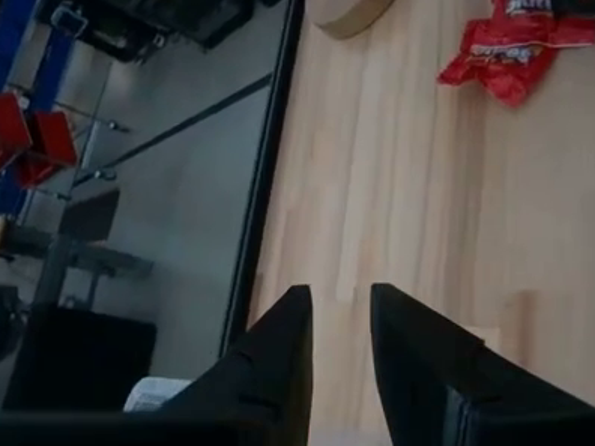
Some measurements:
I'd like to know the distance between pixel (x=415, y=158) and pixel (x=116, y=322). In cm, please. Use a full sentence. Going straight from pixel (x=415, y=158) to pixel (x=116, y=322) covers 230.7 cm.
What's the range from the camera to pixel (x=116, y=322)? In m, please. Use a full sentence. Pixel (x=116, y=322) is at a depth of 2.428 m.
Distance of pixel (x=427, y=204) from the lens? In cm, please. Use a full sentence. The estimated depth of pixel (x=427, y=204) from the camera is 40.7 cm.
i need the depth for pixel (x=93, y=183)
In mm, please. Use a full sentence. Pixel (x=93, y=183) sits 4227 mm from the camera.
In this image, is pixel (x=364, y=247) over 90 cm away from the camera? No.
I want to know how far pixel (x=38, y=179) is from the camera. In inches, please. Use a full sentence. Looking through the camera, pixel (x=38, y=179) is about 145.0 in away.
